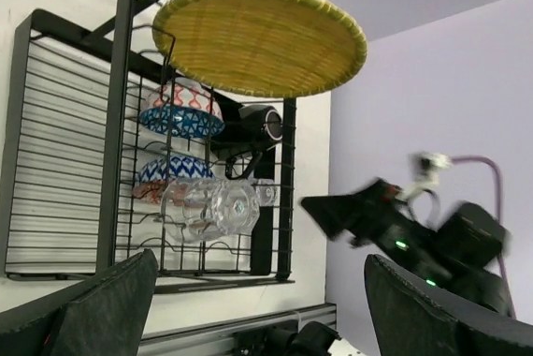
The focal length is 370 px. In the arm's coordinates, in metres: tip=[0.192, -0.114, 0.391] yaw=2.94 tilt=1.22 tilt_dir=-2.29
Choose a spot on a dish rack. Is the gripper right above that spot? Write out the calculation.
Dish rack: pixel (70, 217)
Going straight down, the gripper lands: left of the picture
Error right in the picture ~ 0.095 m
Error up in the picture ~ 0.034 m
Picture right, in the arm's axes = (cos(yaw), sin(yaw)) = (cos(2.94), sin(2.94)) = (-0.980, 0.200)
Picture up, in the arm's axes = (-sin(yaw), cos(yaw)) = (-0.200, -0.980)
Move = error right * picture right + error up * picture up = 0.095 * (-0.980, 0.200) + 0.034 * (-0.200, -0.980) = (-0.100, -0.014) m
Target = tip + move = (0.192, -0.114) + (-0.100, -0.014) = (0.092, -0.128) m
Length of the move = sqrt((-0.100)**2 + (-0.014)**2) = 0.101 m
Lined up (within 0.02 m)? 0.101 >= 0.02, so no
